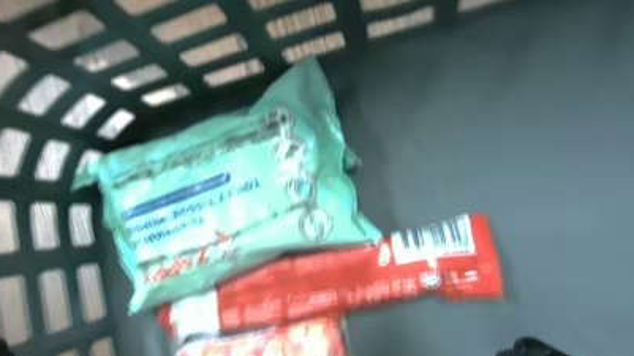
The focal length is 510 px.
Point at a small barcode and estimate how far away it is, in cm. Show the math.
Pixel: (443, 239)
Opposite edges: (393, 249), (472, 233)
Size in the image = √((472 − 393)² + (249 − 233)²) = 81 px
Real size ≈ 3.3 cm
Depth = focal length × real size / size in the image = 510 × 3.3 / 81 = 20.8 cm
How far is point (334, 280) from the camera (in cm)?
21.5
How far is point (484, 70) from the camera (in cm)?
22.0
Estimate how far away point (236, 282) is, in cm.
22.4
